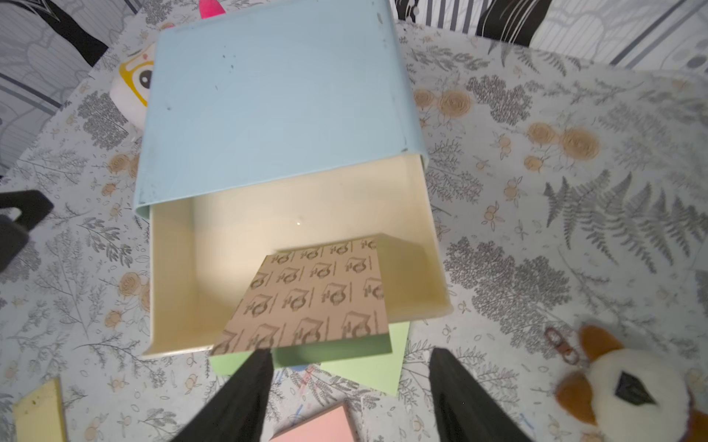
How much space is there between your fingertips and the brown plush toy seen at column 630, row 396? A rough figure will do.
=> 25 centimetres
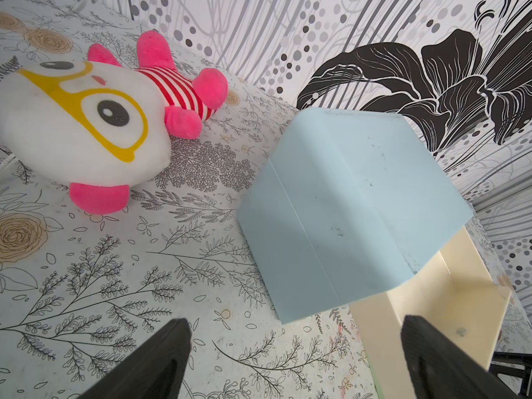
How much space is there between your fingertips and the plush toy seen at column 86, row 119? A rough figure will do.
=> 21 centimetres
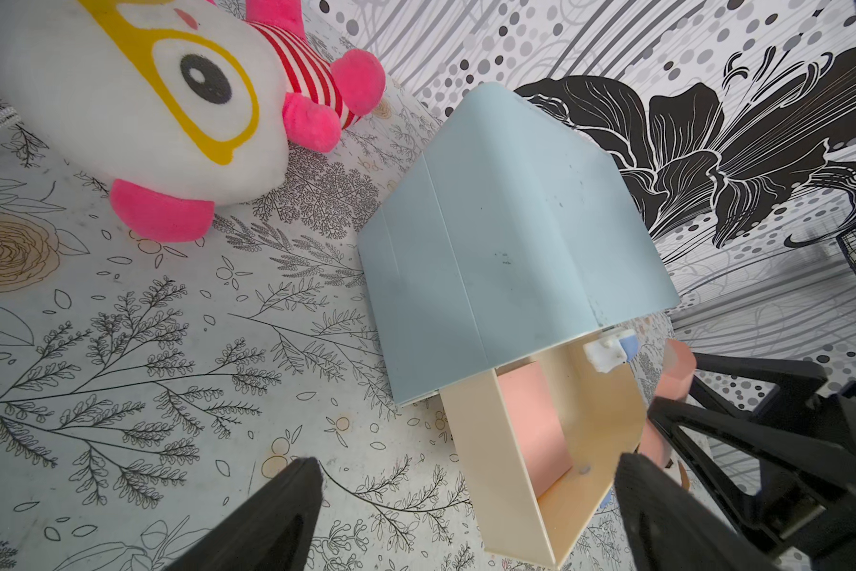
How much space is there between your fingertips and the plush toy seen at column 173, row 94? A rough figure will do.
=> 20 centimetres
